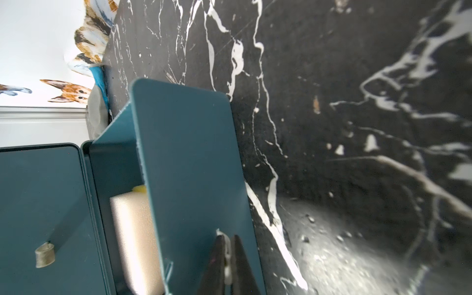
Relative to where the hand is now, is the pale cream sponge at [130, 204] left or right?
left
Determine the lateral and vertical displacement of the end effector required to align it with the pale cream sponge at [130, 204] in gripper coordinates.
left: 107 mm, then down: 40 mm
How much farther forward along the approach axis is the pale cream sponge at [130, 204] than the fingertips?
around 71 mm
